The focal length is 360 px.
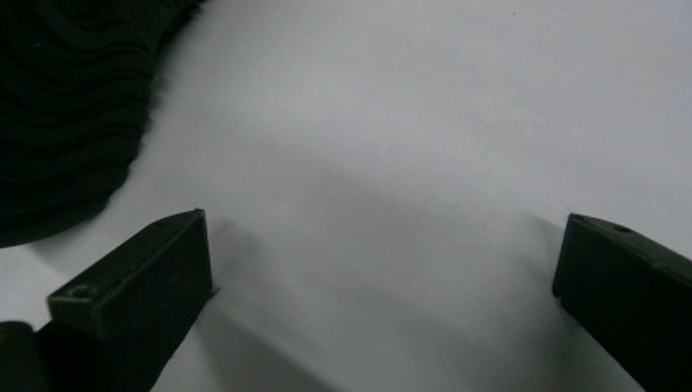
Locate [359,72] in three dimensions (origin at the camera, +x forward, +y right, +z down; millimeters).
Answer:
(138, 6, -48)

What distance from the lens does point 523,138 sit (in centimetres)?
12.3

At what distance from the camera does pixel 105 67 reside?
0.100 meters

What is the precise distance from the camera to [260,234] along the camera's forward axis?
0.356 ft

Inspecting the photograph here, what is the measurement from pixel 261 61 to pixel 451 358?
12.4 centimetres

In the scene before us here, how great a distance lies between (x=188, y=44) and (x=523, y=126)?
13.5cm

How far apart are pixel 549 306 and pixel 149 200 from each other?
124mm

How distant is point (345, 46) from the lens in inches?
5.68

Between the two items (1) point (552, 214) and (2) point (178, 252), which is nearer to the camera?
(2) point (178, 252)

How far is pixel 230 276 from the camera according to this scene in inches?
4.04

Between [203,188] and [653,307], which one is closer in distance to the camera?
[653,307]

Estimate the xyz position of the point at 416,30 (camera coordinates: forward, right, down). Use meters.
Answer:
(0.148, 0.030, -0.069)

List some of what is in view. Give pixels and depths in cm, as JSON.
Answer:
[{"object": "black ribbed sole", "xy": [64, 105], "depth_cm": 9.0}]

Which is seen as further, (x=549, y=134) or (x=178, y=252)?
(x=549, y=134)

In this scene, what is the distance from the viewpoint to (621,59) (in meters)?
0.139

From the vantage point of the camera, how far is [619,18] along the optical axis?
15.0 cm

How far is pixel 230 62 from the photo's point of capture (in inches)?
5.54

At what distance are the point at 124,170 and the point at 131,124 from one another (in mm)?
15
